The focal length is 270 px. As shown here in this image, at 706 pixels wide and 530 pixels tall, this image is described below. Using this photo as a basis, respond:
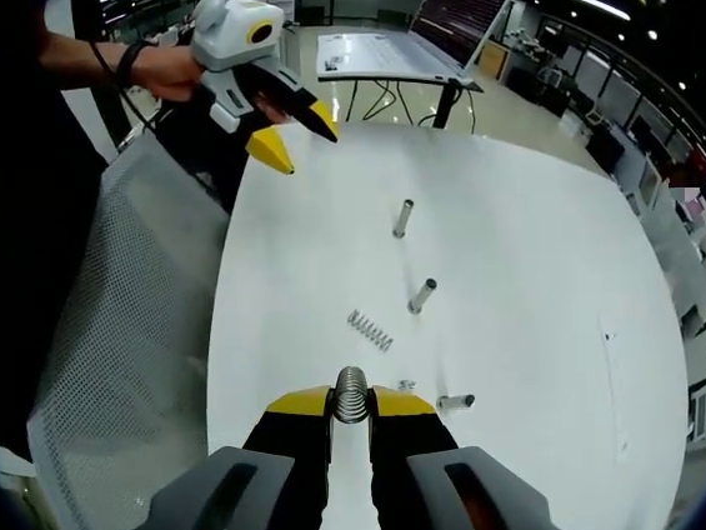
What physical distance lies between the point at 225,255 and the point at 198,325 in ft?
0.308

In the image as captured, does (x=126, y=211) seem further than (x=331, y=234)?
No

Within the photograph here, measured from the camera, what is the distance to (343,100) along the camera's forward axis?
2.121 m

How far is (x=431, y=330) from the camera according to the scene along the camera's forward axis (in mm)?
274

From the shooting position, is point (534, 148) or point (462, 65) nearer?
point (462, 65)

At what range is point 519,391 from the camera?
239 millimetres

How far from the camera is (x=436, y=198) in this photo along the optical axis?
1.253 ft

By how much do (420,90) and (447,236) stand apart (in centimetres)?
289.0

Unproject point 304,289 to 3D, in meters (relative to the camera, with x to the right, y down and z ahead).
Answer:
(-0.054, 0.027, 0.289)

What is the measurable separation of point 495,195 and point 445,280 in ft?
0.717

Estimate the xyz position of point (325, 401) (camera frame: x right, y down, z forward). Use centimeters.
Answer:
(-1.0, 5.3, 9.2)

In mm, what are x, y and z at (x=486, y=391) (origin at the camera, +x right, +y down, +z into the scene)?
(148, 137, 240)

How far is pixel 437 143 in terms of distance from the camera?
0.470m

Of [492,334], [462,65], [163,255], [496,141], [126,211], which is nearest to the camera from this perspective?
[126,211]

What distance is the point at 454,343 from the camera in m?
0.268

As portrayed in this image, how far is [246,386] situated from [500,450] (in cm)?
28.2

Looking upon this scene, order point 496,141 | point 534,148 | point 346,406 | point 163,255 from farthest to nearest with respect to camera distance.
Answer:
point 534,148, point 496,141, point 163,255, point 346,406

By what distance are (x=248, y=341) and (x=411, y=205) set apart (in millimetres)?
233

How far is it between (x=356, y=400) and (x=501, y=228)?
36.5 cm

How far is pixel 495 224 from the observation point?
1.205 ft

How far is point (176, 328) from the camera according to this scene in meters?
0.244

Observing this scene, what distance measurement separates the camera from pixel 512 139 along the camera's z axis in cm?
207.4

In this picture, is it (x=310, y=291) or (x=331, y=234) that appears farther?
(x=331, y=234)
